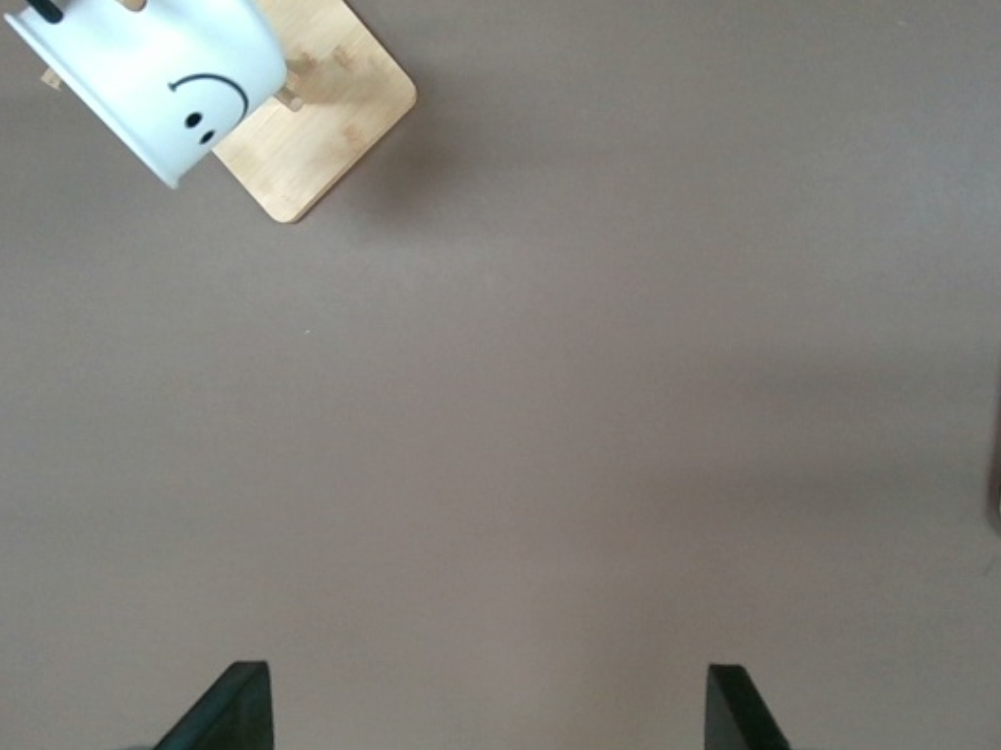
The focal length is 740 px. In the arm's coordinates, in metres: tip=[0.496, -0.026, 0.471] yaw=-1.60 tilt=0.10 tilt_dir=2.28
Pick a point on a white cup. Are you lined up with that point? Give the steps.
White cup: at (173, 75)
Going straight down, the gripper lands at: (567, 409)
Offset right in the image: about -0.165 m
Offset up in the image: about 0.196 m
Image right, in the arm's axes = (cos(yaw), sin(yaw)) = (cos(-1.60), sin(-1.60)) = (-0.029, -1.000)
Image up, in the arm's axes = (-sin(yaw), cos(yaw)) = (1.000, -0.029)
Move = offset right * image right + offset up * image up = -0.165 * (-0.029, -1.000) + 0.196 * (1.000, -0.029) = (0.201, 0.159) m
Goal = tip + move = (0.496, -0.026) + (0.201, 0.159) = (0.697, 0.133) m
Length of the move = sqrt(0.201^2 + 0.159^2) = 0.256 m
Lined up (within 0.02 m)? 0.256 >= 0.02, so no
